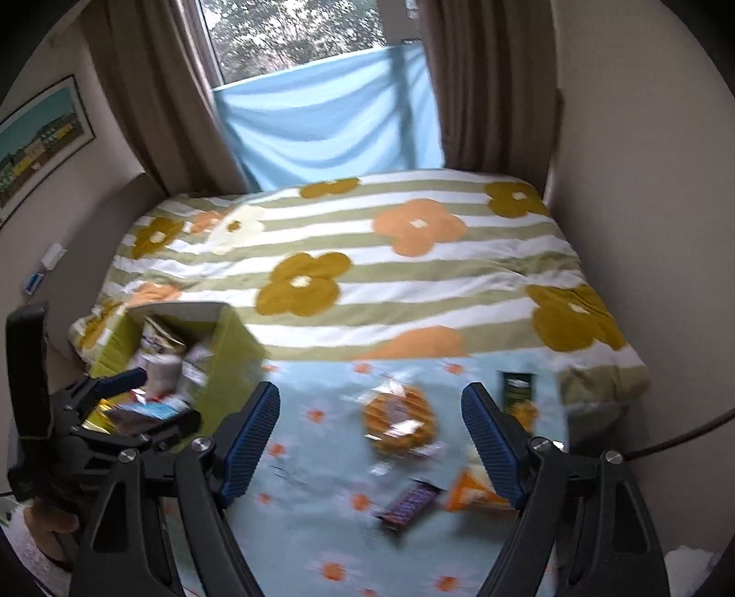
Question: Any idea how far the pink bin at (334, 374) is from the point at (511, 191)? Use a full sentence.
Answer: I don't see a pink bin.

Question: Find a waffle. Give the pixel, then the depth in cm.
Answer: (399, 425), 30.5 cm

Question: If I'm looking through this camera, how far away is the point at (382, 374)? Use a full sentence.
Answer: The photo places the point at (382, 374) at a depth of 38.6 cm.

